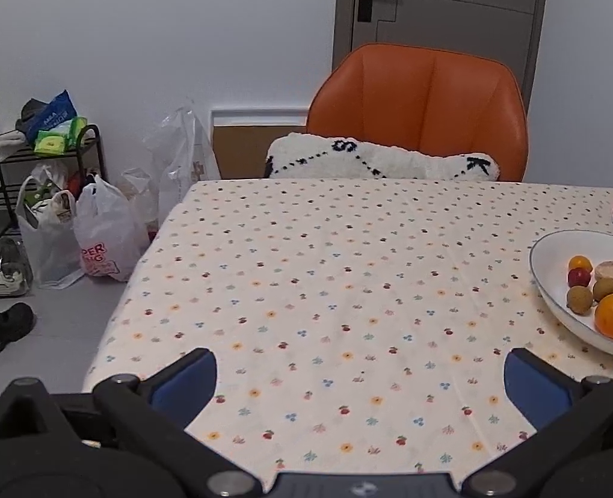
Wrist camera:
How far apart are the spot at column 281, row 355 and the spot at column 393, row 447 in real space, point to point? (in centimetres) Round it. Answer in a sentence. My estimate is 12 centimetres.
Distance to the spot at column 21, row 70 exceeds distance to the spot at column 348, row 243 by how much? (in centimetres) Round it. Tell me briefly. Roughly 111 centimetres.
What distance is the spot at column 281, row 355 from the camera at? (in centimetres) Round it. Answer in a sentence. It's 35 centimetres away.
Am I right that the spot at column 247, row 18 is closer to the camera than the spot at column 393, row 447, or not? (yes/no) No
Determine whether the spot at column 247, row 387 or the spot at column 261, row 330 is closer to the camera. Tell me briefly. Closer: the spot at column 247, row 387
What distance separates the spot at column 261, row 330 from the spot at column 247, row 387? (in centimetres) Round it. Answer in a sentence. I'd say 6 centimetres.
